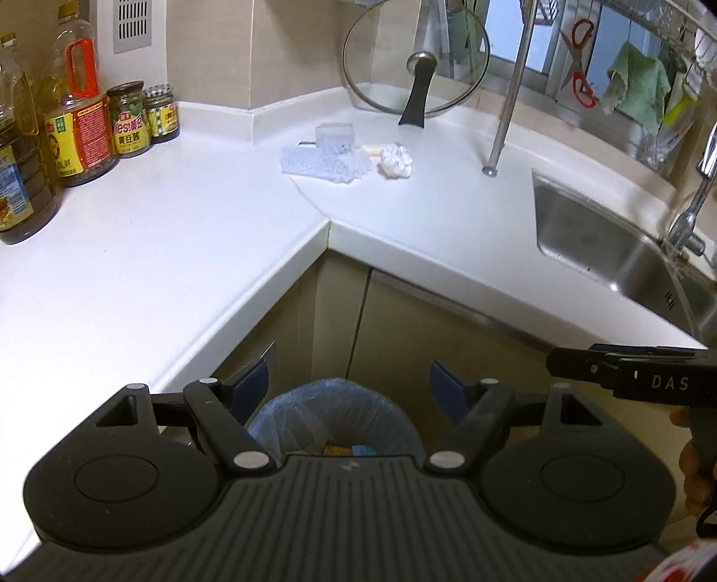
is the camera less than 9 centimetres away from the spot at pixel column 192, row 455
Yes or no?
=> Yes
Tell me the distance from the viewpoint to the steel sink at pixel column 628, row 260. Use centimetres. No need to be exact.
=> 58 centimetres
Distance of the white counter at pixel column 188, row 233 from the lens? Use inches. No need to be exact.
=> 12 inches
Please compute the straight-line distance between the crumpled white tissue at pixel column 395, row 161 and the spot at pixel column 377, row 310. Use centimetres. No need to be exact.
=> 20 centimetres
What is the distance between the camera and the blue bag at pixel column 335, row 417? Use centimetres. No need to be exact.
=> 50 centimetres
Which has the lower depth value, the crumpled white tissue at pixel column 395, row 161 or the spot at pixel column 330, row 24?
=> The crumpled white tissue at pixel column 395, row 161
